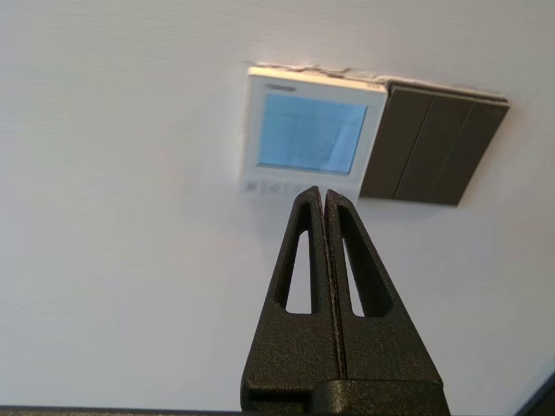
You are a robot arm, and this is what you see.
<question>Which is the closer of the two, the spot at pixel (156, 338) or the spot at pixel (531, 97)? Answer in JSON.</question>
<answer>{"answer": "spot at pixel (531, 97)"}</answer>
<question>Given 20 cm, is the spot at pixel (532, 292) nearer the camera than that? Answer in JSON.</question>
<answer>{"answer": false}</answer>
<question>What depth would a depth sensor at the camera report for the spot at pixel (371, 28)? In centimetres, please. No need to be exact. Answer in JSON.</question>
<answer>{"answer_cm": 22}</answer>
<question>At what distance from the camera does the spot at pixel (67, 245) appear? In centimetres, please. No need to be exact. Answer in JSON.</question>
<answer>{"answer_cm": 30}</answer>
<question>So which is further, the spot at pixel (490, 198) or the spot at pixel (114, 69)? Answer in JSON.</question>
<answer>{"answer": "spot at pixel (490, 198)"}</answer>
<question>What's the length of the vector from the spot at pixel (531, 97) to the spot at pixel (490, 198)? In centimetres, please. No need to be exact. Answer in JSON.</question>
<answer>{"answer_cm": 8}</answer>
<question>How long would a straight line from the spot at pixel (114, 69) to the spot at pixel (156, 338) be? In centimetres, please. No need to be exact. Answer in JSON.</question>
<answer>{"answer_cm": 25}</answer>
